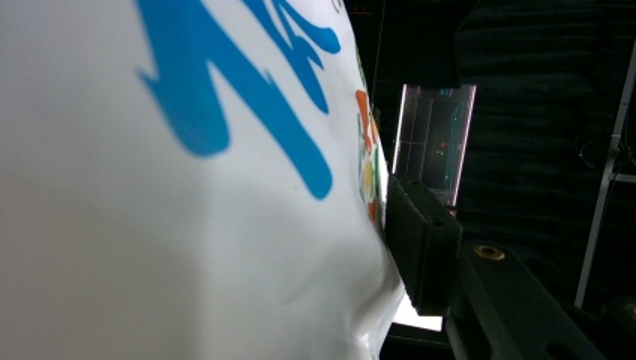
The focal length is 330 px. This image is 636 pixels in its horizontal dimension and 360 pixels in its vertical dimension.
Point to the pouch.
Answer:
(186, 186)

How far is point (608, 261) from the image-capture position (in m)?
2.195

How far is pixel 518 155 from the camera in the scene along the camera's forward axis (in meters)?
2.137

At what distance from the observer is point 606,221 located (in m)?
2.153

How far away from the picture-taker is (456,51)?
2.082 metres

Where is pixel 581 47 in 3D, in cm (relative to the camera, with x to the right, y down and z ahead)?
(165.4, -83.5, 202.0)

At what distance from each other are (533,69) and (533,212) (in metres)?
0.932

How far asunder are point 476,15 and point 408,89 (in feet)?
2.190

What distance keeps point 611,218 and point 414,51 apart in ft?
5.681

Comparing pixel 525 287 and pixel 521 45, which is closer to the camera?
pixel 525 287

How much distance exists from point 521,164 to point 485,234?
0.526 metres

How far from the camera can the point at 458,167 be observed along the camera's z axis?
1998mm

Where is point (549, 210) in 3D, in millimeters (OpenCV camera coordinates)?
(1564, 201, 2168)

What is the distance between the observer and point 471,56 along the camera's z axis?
2.079 metres

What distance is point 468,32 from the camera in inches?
81.16

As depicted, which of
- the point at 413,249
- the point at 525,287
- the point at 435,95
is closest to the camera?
the point at 525,287

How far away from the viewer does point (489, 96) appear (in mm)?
2102
